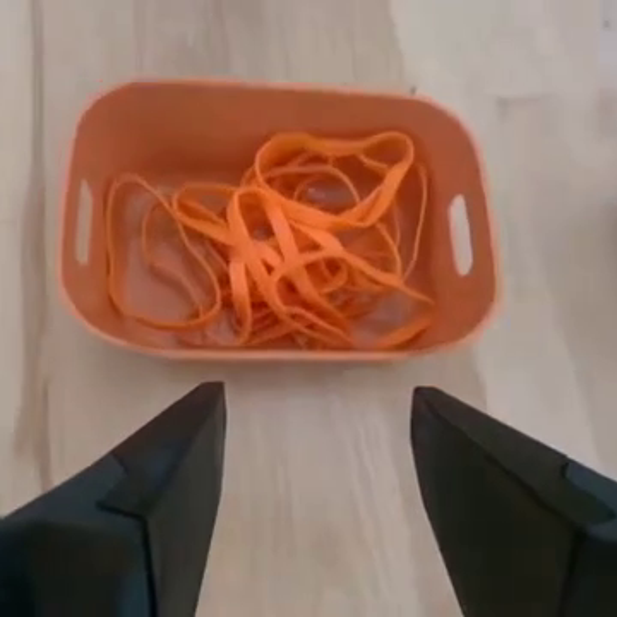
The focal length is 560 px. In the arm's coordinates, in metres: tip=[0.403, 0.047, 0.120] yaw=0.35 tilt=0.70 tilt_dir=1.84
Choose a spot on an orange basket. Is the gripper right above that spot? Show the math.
Orange basket: at (276, 213)
Where the gripper would land: (271, 459)
Error right in the image ≈ -0.002 m
Error up in the image ≈ 0.091 m
Image right, in the arm's axes = (cos(yaw), sin(yaw)) = (cos(0.35), sin(0.35)) = (0.939, 0.343)
Image up, in the arm's axes = (-sin(yaw), cos(yaw)) = (-0.343, 0.939)
Move = error right × image right + error up × image up = -0.002 × (0.939, 0.343) + 0.091 × (-0.343, 0.939) = (-0.033, 0.085) m
Goal = tip + move = (0.403, 0.047) + (-0.033, 0.085) = (0.370, 0.132) m
Distance to move = √((-0.033)² + 0.085²) = 0.091 m
Lined up (within 0.02 m)? 0.091 ≥ 0.02, so no
